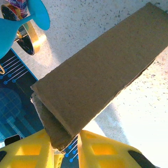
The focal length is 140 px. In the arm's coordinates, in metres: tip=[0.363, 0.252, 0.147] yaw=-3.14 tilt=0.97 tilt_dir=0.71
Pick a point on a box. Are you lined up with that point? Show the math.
Box: at (99, 77)
Spot straight below the gripper: (165, 41)
Gap right in the image ≈ -0.009 m
Gap up in the image ≈ 0.025 m (measured in the arm's xy plane; from this camera angle, the point appears below the landing spot)
Image right, in the arm's axes = (cos(yaw), sin(yaw)) = (cos(-3.14), sin(-3.14)) = (-1.000, -0.002)
Image up, in the arm's axes = (-sin(yaw), cos(yaw)) = (0.002, -1.000)
Move = gap right × image right + gap up × image up = -0.009 × (-1.000, -0.002) + 0.025 × (0.002, -1.000) = (0.009, -0.025) m
New position = tip + move = (0.363, 0.252) + (0.009, -0.025) = (0.372, 0.227) m
Distance to move = √(0.009² + (-0.025)²) = 0.027 m
Lined up (within 0.02 m)? 0.027 ≥ 0.02, so no
